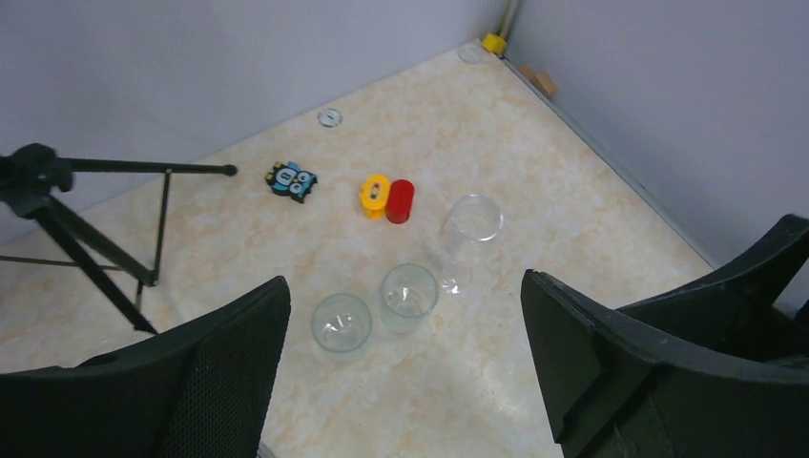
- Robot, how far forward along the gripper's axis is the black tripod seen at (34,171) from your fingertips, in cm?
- About 16.3 centimetres
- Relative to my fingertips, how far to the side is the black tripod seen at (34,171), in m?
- 0.301 metres left
